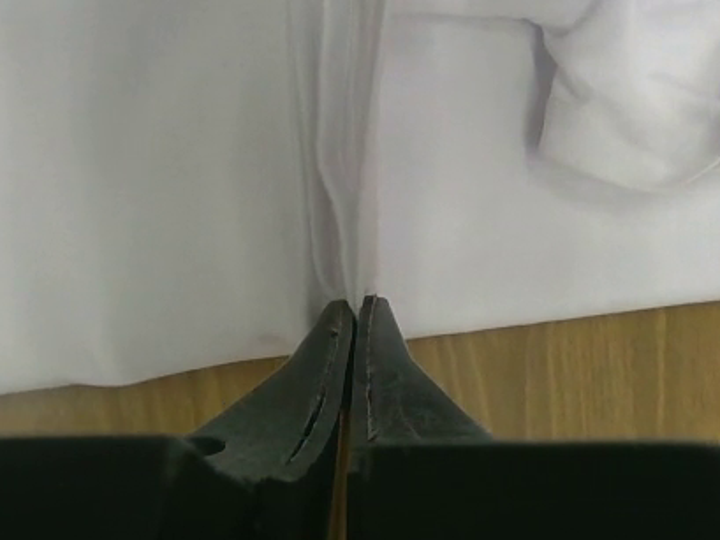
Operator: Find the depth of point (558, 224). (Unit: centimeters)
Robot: Estimated at 21.5 cm.
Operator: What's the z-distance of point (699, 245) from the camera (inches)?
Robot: Somewhere near 8.9 in.
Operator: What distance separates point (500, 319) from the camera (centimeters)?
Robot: Estimated at 21.6 cm.
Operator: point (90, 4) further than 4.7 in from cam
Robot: yes
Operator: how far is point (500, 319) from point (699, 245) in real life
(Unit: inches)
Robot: I get 2.9 in.
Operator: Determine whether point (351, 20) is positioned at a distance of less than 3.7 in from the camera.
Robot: no
